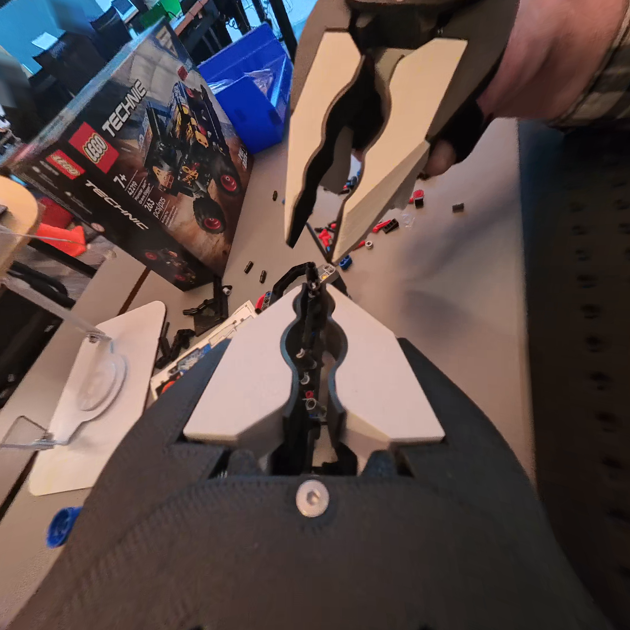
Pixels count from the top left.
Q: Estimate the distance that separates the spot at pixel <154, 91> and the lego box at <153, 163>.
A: Around 9 centimetres, point to point.
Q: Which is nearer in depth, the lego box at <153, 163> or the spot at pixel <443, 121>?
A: The spot at pixel <443, 121>, I think.
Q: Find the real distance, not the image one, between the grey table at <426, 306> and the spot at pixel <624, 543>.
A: Best guess: 16 centimetres.
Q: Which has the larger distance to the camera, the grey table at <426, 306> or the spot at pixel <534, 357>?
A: That would be the grey table at <426, 306>.
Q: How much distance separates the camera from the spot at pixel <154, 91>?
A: 29 centimetres or so.
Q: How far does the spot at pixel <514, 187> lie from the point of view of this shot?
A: Roughly 24 centimetres.
